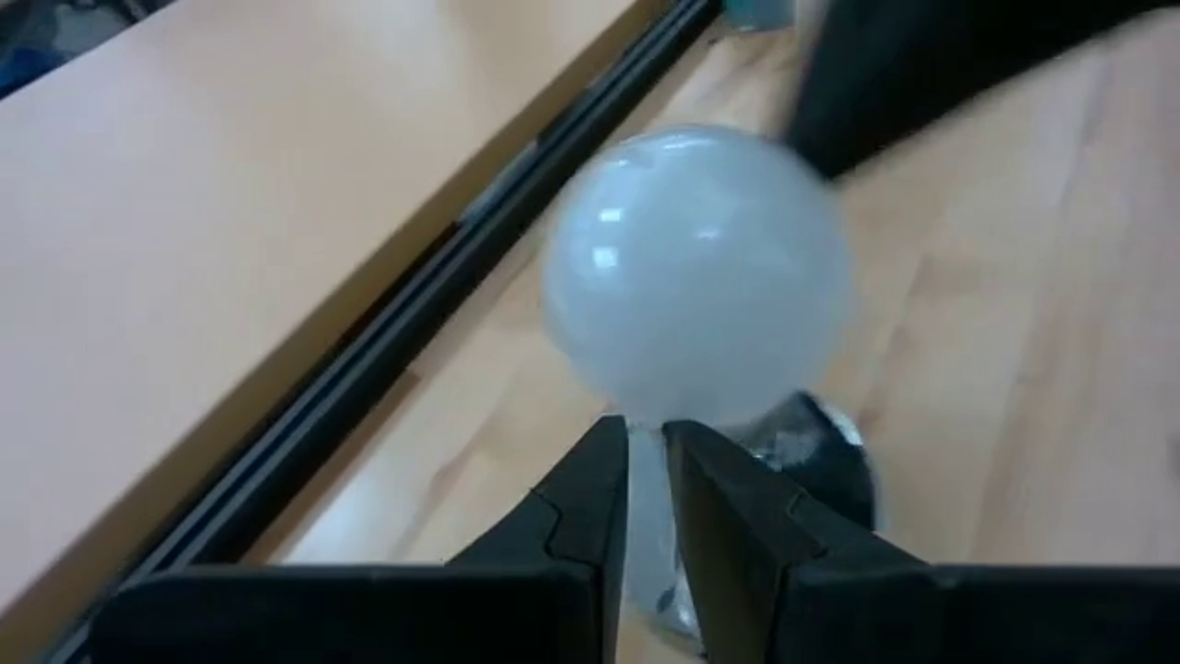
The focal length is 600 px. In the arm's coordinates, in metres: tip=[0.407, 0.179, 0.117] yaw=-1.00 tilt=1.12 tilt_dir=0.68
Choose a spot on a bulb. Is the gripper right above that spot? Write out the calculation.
Bulb: at (697, 273)
Going straight down, the gripper lands at: (700, 635)
Gap right in the image ≈ 0.012 m
Gap up in the image ≈ 0.019 m
Image right, in the arm's axes = (cos(yaw), sin(yaw)) = (cos(-1.00), sin(-1.00)) = (0.540, -0.841)
Image up, in the arm's axes = (-sin(yaw), cos(yaw)) = (0.841, 0.540)
Move = gap right × image right + gap up × image up = 0.012 × (0.540, -0.841) + 0.019 × (0.841, 0.540) = (0.022, 0.000) m
New position = tip + move = (0.407, 0.179) + (0.022, 0.000) = (0.429, 0.179) m
Distance to move = √(0.022² + 0.000²) = 0.022 m
Lined up (within 0.02 m)? 0.022 ≥ 0.02, so no
